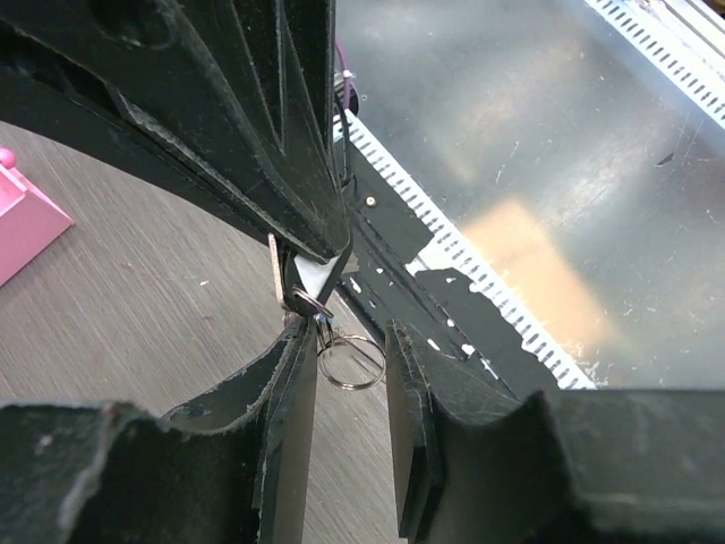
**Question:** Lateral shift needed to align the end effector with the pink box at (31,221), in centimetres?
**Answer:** Something like 28.9 centimetres left.

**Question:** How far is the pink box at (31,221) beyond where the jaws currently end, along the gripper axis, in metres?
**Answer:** 0.206 metres ahead.

